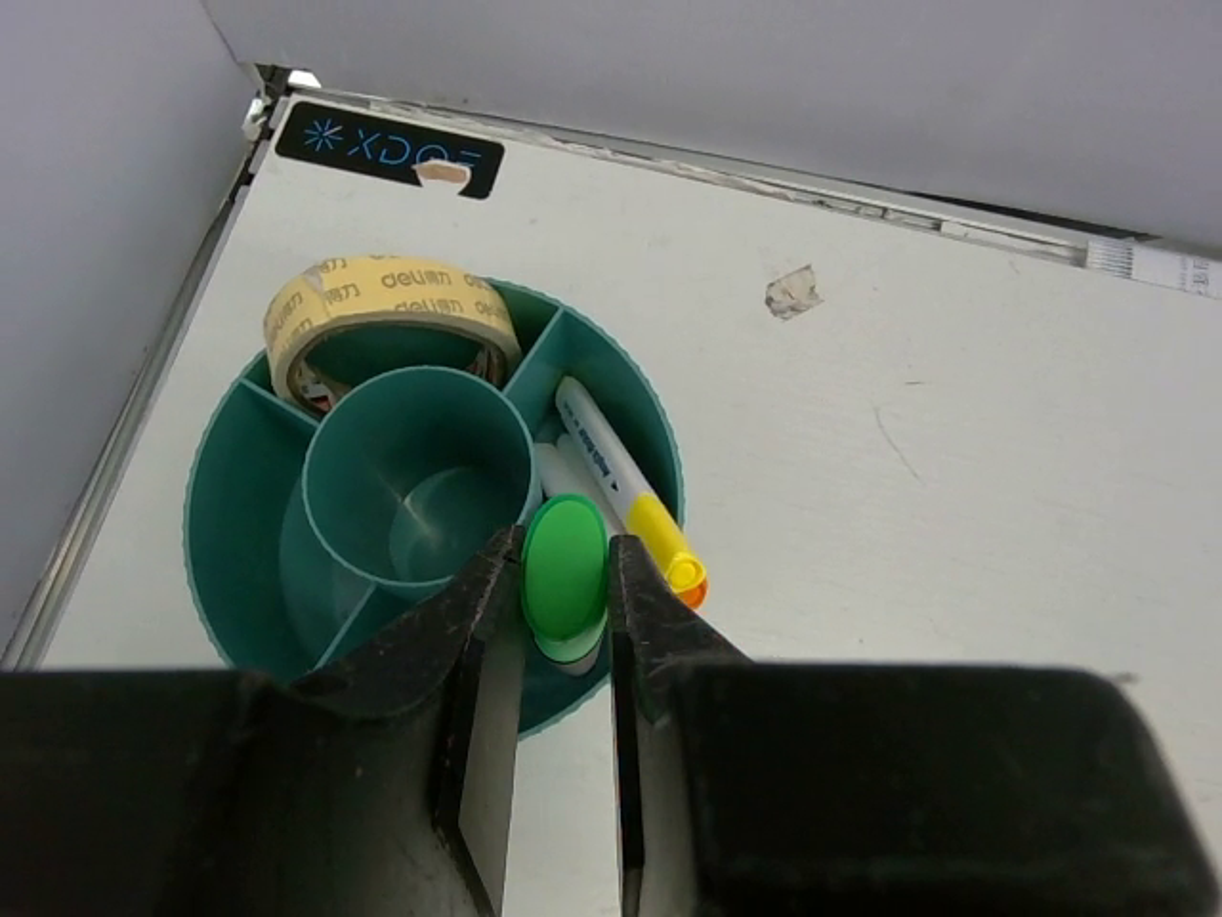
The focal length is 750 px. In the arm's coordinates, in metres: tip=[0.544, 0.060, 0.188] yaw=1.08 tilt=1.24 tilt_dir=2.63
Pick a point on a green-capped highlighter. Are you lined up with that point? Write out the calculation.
Green-capped highlighter: at (566, 539)
Going straight down, the gripper lands at: (569, 549)
Error right in the image ~ -0.001 m
Error up in the image ~ -0.003 m
Image right, in the arm's axes = (cos(yaw), sin(yaw)) = (cos(1.08), sin(1.08)) = (0.471, 0.882)
Image up, in the arm's axes = (-sin(yaw), cos(yaw)) = (-0.882, 0.471)
Move = error right * image right + error up * image up = -0.001 * (0.471, 0.882) + (-0.003) * (-0.882, 0.471) = (0.002, -0.002) m
New position = tip + move = (0.544, 0.060) + (0.002, -0.002) = (0.546, 0.058) m
Length of the move = sqrt(0.002**2 + (-0.002)**2) = 0.003 m
Lined up (within 0.02 m)? 0.003 < 0.02, so yes
